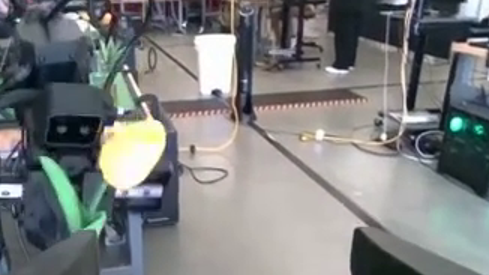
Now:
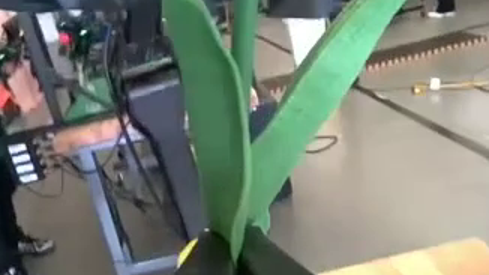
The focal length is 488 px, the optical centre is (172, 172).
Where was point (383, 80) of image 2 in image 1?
[276, 122]
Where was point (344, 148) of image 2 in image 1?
[233, 182]
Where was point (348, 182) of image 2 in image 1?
[232, 218]
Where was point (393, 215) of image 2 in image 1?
[267, 255]
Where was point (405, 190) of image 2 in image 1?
[281, 232]
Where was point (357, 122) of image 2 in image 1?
[249, 159]
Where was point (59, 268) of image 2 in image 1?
out of view
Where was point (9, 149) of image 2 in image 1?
out of view
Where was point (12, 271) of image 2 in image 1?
out of view
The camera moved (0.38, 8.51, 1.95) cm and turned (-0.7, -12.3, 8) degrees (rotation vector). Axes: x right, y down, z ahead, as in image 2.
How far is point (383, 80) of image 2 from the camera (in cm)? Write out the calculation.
In image 1: (276, 122)
Lens distortion: small
With the camera's turn undone = (276, 122) rotated by (0.7, 12.3, -8) degrees = (383, 89)
Shift in y = 89 - 80 = 9 px, too small to triangulate
Depth ~ 440.3 cm
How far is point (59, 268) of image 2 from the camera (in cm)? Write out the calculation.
In image 1: out of view, so can't triangulate
Depth ~ 266.0 cm
